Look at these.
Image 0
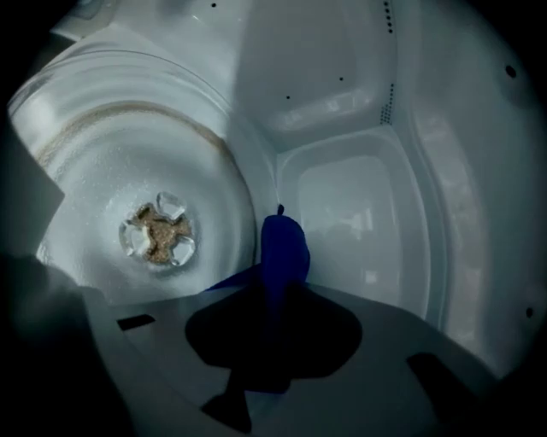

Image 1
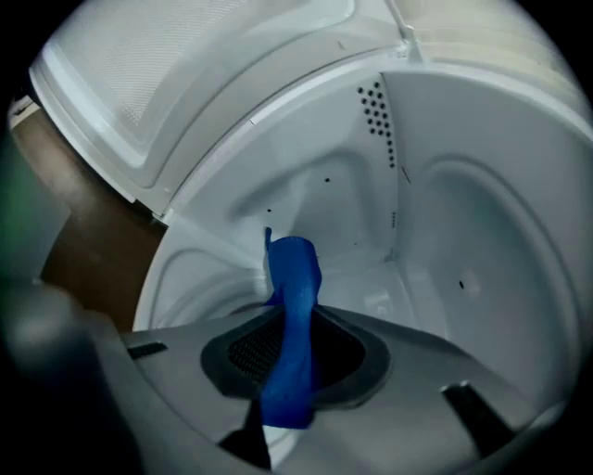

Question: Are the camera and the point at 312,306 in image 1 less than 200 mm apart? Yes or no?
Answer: Yes.

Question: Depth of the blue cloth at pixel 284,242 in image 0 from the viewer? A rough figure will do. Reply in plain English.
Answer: Estimated at 112 mm.

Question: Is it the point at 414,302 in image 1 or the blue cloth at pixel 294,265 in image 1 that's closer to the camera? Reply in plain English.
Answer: the blue cloth at pixel 294,265 in image 1

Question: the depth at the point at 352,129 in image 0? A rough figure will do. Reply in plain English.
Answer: Somewhere near 129 mm.

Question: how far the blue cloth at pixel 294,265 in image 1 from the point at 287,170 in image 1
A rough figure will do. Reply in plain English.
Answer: That's roughly 73 mm.

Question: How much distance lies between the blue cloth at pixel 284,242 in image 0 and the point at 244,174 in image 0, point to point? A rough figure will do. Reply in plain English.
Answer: Around 80 mm, point to point.

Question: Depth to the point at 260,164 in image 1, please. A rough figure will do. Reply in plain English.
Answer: Depth: 85 mm.

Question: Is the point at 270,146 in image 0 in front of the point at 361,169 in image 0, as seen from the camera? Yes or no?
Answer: No.

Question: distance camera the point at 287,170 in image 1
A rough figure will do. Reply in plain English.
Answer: It's roughly 93 mm from the lens.

